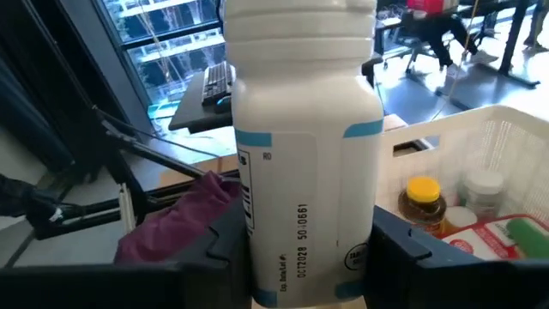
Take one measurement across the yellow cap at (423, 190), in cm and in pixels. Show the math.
Physical span ≈ 4.2 cm
Edge pixels: (423, 177), (423, 202)
Apparent span = 202 - 177 = 25 px
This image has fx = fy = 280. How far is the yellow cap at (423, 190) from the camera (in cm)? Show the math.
Depth = focal length * physical span / apparent span = 280 * 4.2 / 25 = 47.0 cm
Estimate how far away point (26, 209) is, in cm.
67.8
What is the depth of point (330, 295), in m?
0.081
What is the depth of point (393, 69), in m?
3.565
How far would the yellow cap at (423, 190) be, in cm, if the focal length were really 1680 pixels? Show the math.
Depth = focal length * physical span / apparent span = 1680 * 4.2 / 25 = 282.2 cm
